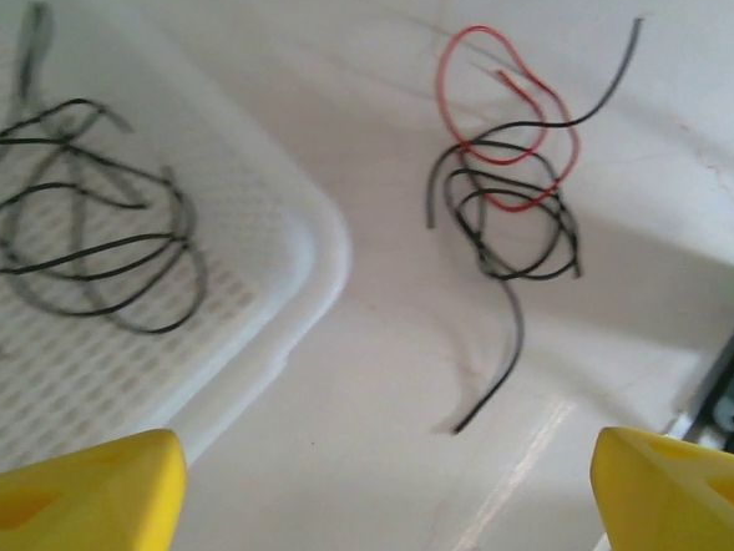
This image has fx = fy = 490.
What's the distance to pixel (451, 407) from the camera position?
0.296 metres
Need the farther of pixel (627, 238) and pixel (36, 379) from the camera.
pixel (627, 238)
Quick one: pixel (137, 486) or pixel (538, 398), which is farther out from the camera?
pixel (538, 398)
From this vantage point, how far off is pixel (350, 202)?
0.321 metres
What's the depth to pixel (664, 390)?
0.310 metres
